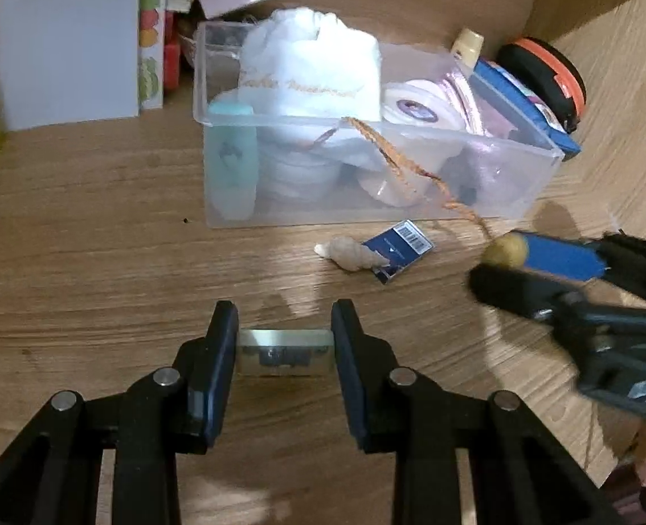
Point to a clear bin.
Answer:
(503, 190)

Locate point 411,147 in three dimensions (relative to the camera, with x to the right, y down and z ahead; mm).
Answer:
(48, -59, 174)

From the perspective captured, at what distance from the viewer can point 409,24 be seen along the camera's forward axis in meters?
0.373

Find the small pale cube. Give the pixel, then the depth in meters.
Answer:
(285,355), 0.114 meters

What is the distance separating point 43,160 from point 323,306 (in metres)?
0.219

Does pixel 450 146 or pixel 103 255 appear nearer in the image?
pixel 103 255

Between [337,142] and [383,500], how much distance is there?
0.164m

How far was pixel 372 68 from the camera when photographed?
0.167 meters

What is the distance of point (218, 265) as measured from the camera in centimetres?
17.6

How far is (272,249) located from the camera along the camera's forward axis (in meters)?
0.192

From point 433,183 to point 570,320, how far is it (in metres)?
0.127

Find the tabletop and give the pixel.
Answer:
(70, 264)

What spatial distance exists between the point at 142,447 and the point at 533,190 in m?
0.293

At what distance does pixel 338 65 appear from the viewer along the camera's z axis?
161mm

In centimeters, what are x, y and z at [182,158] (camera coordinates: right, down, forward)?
(-9.6, -7.1, 21.9)

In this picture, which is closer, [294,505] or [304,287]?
[294,505]

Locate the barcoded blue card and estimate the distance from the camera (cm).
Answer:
(398, 248), 20.8 cm

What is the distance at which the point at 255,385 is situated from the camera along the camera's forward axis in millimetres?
144

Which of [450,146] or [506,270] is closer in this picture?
[506,270]

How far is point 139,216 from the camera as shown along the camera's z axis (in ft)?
0.589

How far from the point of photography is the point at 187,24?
23.4 cm
